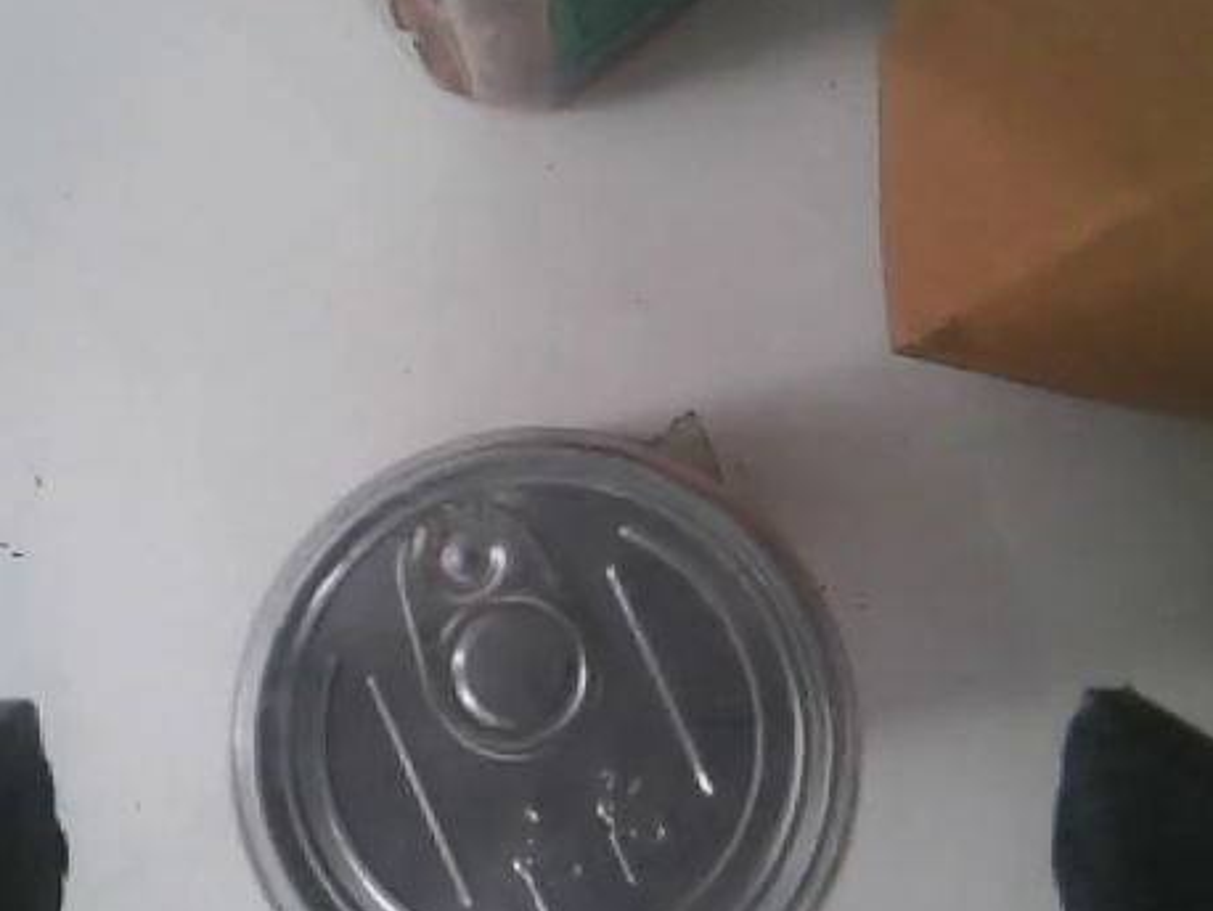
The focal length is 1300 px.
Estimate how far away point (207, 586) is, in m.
0.277
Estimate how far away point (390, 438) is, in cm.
27.9
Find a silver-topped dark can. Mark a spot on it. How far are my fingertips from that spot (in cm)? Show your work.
Where the fingertips would meet: pixel (556, 788), depth ≈ 12.0 cm
Silver-topped dark can: pixel (544, 748), depth ≈ 15.4 cm
Forward = object depth - fingertip depth = 15.4 - 12.0 = 3.4 cm
Right of the fingertips ≈ -0.1 cm
Down from the fingertips ≈ 0.4 cm
Straight-line distance = sqrt(forward^2 + right^2 + down^2) = sqrt(3.4^2 + (-0.1)^2 + 0.4^2) = 3.4 cm
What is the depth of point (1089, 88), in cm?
18.2
